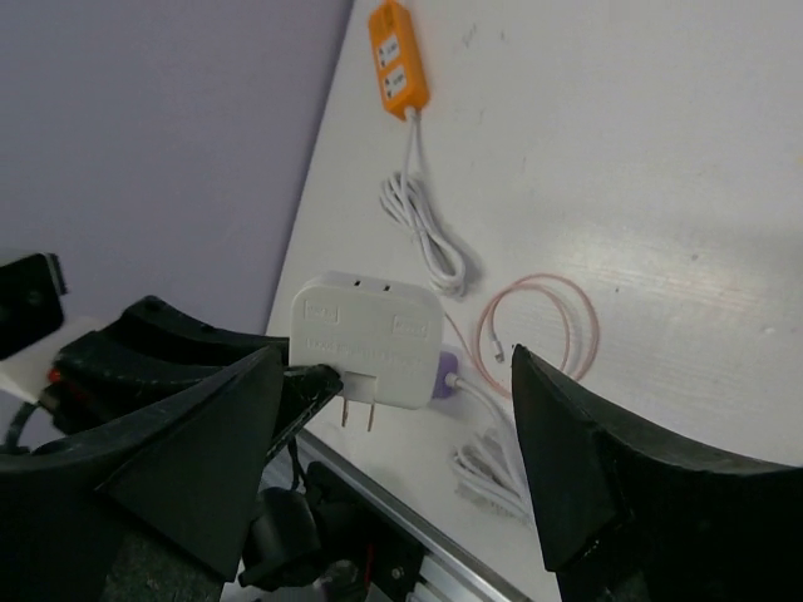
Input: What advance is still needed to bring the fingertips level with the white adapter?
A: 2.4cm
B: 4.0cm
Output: B
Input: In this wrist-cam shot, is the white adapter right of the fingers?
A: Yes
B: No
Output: B
